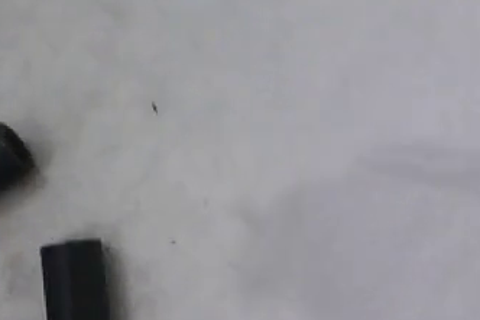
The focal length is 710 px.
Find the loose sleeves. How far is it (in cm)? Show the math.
Location: (77, 301)
Edges: (45, 306), (111, 300)
Apparent span = √((111 − 45)² + (306 − 300)²) = 66 px
Actual span ≈ 1.8 cm
Distance from the camera = focal length × actual span ÷ apparent span = 710 × 1.8 ÷ 66 = 19.4 cm
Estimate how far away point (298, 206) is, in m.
0.198
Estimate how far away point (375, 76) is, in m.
0.198
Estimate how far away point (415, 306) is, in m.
0.191
